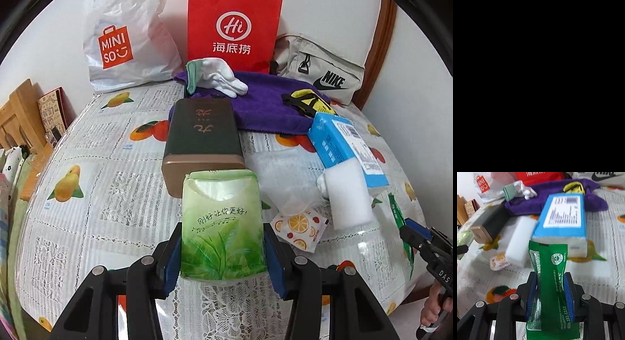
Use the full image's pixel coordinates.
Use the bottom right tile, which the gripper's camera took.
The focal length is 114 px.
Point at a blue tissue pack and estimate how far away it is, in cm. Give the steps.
Position in the image: (562, 218)
Edges: (535, 224), (585, 224)
Apparent size = 585 - 535 = 50 px
True size ≈ 8.8 cm
Distance from the camera = focal length × true size / apparent size = 114 × 8.8 / 50 = 20.1 cm
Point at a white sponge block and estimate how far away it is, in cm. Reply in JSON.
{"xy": [520, 238], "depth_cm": 17.9}
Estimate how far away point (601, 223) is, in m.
0.25
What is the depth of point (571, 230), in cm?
17.4
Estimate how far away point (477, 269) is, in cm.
24.0
